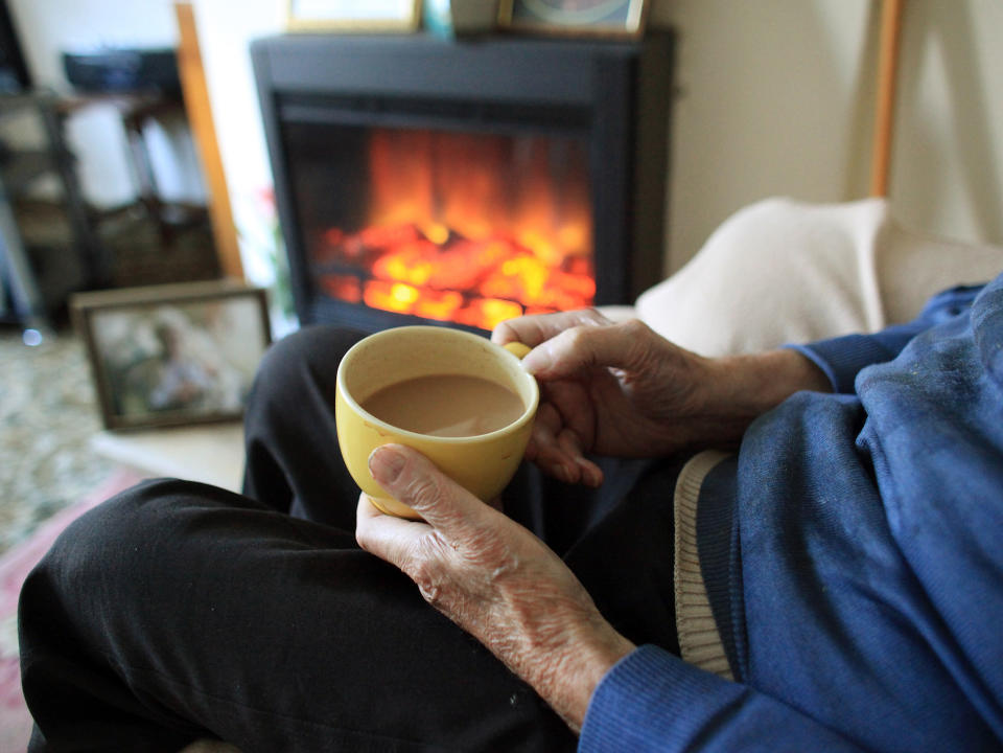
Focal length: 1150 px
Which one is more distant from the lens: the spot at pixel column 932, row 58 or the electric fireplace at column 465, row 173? The electric fireplace at column 465, row 173
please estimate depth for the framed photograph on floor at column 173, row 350 1353 mm
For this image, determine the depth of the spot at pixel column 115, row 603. 717 mm
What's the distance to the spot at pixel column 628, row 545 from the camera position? 741 mm
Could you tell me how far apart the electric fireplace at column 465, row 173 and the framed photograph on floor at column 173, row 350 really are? 441 mm
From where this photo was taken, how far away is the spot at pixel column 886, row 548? 661 mm
